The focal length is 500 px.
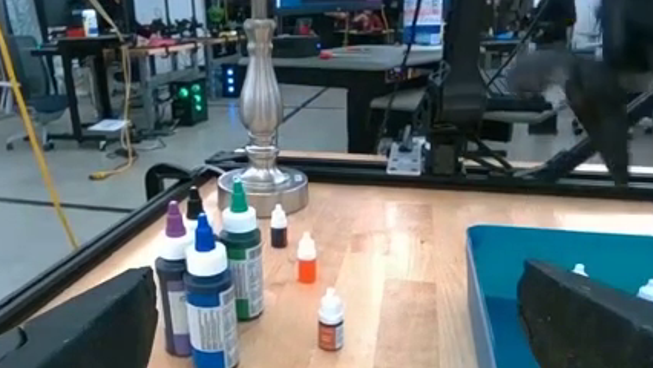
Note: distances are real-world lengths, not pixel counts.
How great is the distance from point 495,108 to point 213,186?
0.54 metres

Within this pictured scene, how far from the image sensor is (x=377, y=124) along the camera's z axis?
1.14m

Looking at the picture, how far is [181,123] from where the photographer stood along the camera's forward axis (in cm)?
448.2

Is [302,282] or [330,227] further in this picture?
[330,227]

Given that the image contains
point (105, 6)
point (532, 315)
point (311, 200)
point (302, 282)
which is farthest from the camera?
point (105, 6)

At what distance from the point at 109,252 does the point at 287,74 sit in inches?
30.29

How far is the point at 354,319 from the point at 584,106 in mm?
236

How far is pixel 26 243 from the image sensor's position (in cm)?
229.3

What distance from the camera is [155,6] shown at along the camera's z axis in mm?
4851

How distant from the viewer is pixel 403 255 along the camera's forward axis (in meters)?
0.53

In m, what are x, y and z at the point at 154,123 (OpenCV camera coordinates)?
(-1.398, -0.488, 3.914)

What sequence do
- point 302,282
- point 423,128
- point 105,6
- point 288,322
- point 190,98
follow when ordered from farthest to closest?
point 190,98
point 105,6
point 423,128
point 302,282
point 288,322

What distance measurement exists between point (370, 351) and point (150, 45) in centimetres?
368.5

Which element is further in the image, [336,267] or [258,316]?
[336,267]

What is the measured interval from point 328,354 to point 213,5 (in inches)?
188.69

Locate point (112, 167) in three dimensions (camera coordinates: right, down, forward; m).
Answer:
(-1.499, -0.112, 3.361)

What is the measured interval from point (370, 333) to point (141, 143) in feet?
12.21

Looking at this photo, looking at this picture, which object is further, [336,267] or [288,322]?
[336,267]

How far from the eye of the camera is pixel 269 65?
0.61m

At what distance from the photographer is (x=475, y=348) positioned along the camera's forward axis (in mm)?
374

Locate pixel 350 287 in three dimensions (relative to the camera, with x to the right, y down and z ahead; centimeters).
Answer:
(2.1, 9.7, 46.8)

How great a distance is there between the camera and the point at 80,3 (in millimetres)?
3537

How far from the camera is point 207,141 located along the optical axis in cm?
378.6
